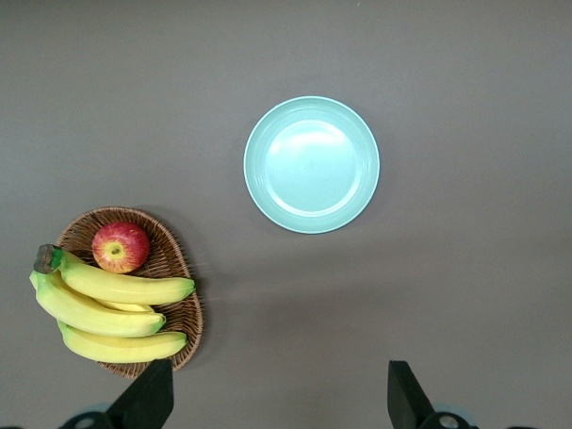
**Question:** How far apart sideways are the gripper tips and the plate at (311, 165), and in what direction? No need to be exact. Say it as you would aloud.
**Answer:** two centimetres to the right

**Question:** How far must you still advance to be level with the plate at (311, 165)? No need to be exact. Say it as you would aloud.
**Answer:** forty centimetres

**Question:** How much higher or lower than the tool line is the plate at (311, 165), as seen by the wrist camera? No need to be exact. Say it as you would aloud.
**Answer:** thirteen centimetres up

